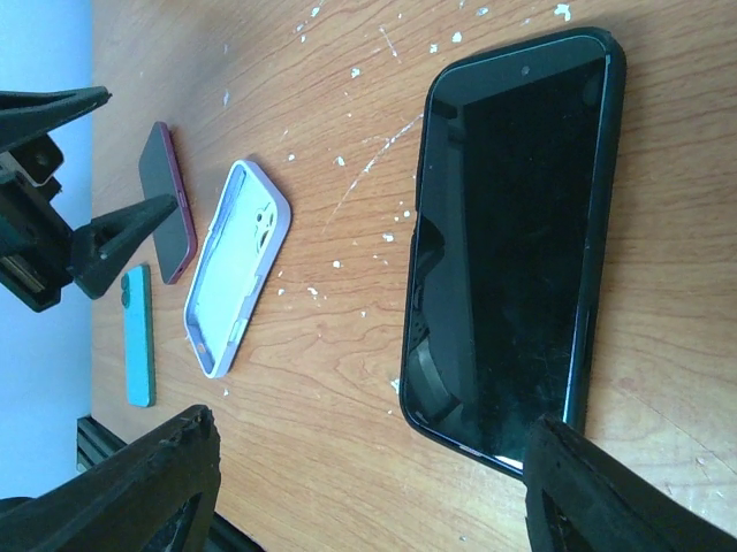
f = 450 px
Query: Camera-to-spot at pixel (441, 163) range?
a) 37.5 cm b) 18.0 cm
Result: b
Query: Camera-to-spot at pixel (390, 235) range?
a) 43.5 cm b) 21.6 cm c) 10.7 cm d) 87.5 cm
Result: b
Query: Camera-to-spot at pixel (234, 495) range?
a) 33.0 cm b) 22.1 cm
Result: a
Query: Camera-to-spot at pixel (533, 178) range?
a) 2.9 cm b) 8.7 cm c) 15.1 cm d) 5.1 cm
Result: c
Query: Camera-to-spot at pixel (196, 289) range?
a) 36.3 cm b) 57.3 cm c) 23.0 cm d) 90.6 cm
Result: a
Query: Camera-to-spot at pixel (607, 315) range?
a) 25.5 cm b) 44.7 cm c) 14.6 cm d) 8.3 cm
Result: c
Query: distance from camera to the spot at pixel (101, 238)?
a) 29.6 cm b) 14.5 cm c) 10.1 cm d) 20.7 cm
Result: a
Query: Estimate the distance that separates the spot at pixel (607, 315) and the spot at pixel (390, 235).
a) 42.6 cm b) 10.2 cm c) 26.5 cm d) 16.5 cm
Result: b
